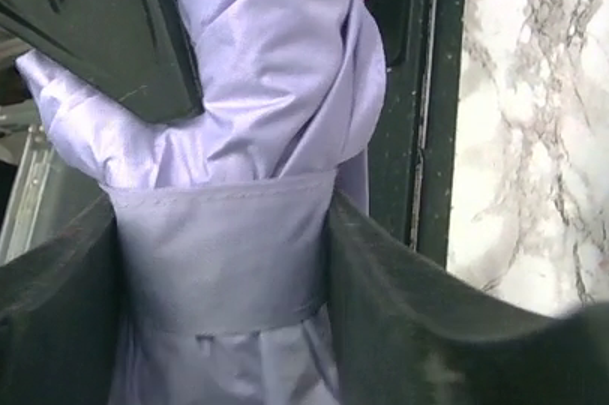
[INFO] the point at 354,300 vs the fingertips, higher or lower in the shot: lower
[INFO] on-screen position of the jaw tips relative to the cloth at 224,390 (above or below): above
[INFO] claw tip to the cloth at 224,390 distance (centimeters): 4.5
